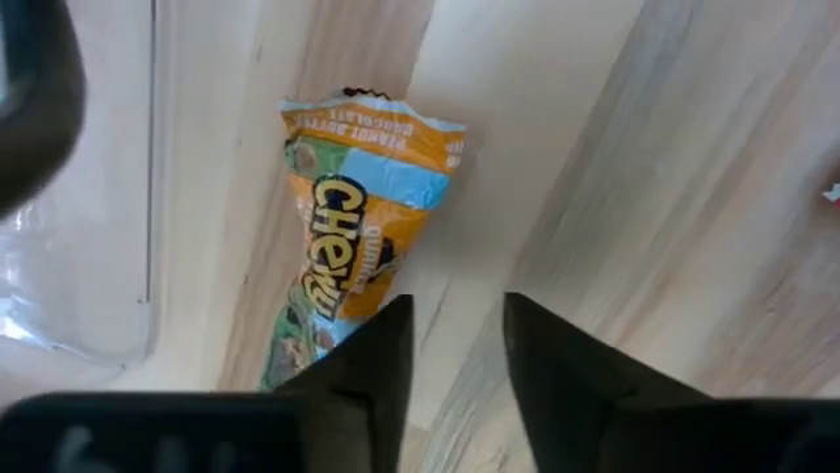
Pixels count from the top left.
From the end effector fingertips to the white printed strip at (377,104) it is 5.6 cm.
